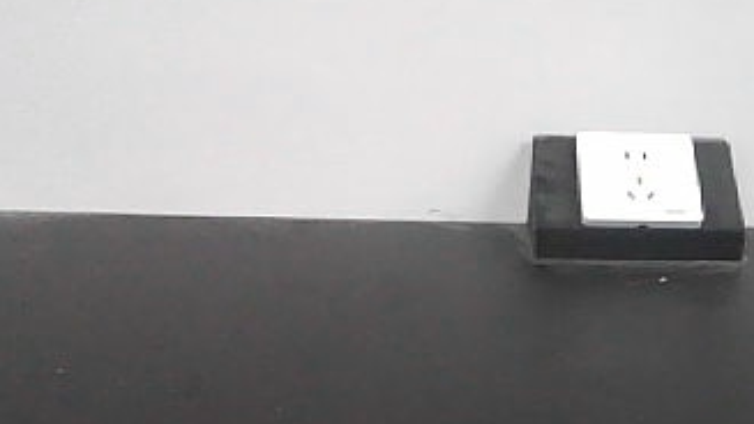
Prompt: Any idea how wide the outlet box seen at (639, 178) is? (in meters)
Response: Approx. 0.084 meters

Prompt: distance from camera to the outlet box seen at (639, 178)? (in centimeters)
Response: Approx. 80.4 centimeters

